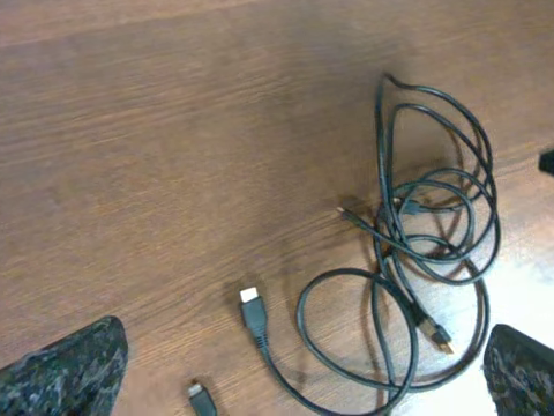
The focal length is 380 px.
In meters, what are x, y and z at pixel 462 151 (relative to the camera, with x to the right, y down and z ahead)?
(0.211, -0.064, 0.408)

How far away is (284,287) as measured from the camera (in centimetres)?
34.1

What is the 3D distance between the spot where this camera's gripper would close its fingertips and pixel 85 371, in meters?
0.050

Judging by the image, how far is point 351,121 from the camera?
0.389 m

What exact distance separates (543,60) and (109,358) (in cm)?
58.7

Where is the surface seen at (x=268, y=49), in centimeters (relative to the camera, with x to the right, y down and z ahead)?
(-0.8, -16.4, 38.8)

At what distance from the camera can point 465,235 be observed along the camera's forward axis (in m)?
0.384

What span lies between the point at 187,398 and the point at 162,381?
0.024 m

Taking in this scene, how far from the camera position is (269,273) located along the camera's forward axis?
34.1 centimetres

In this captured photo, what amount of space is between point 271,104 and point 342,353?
0.247 meters

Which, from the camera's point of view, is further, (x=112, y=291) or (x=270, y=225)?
(x=270, y=225)

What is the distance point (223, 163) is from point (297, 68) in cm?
13.0

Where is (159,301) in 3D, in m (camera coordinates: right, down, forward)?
(-0.096, 0.077, 0.320)

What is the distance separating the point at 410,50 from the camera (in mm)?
423

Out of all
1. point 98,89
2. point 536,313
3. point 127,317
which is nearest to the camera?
point 127,317

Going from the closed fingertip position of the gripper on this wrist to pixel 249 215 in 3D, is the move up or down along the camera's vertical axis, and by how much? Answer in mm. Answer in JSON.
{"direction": "up", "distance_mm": 27}

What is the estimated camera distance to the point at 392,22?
16.78 inches

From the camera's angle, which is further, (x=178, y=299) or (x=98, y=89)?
(x=98, y=89)

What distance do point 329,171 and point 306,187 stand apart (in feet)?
0.099

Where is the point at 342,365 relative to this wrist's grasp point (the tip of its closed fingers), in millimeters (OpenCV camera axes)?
(51, 109, 241)

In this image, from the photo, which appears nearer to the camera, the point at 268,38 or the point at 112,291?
the point at 112,291

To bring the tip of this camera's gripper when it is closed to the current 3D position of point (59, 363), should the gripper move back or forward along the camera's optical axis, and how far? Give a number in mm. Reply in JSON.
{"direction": "back", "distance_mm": 21}

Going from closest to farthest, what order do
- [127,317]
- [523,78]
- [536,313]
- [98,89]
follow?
[127,317] < [98,89] < [536,313] < [523,78]

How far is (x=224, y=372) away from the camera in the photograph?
0.317 metres

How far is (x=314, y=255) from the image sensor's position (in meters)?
0.351

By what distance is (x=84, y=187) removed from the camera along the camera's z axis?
1.078ft

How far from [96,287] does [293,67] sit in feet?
0.902
